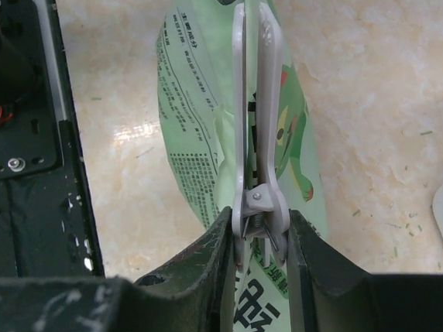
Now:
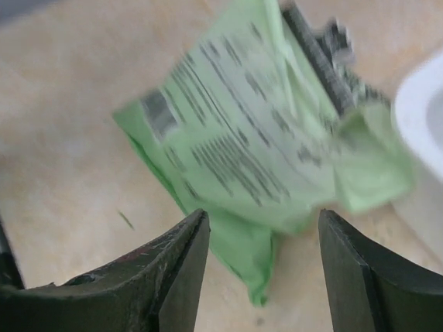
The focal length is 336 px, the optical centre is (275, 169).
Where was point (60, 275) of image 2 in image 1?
[116, 160]
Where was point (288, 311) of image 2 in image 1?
hidden
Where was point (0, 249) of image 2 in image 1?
[64, 116]
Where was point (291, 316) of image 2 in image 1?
hidden
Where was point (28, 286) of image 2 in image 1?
[84, 160]
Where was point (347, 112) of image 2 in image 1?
hidden
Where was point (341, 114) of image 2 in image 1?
hidden
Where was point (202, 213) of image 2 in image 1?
on the gripper
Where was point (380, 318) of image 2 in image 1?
on the gripper
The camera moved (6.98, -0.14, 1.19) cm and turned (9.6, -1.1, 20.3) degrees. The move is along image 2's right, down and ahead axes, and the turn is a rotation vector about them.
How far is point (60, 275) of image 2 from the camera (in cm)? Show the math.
Match in image 1: (116, 160)
Lens distortion: small
Without the rotation = (116, 160) rotated by (-9.6, 1.1, -20.3) degrees = (137, 271)
Shift in x = 137 - 60 = 77 px
Pixels from centre = 137 - 275 = -138 px
Depth = (focal length * move right - pixels from centre * move ahead) / shift = (336 * 6.98 - (-138) * 1.19) / 77 = (2345.28 - (-164.22)) / 77 = 2509.5 / 77 = 32.6 cm
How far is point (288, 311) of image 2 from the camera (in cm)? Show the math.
Match in image 1: hidden, so can't triangulate
Estimated depth: about 29.8 cm
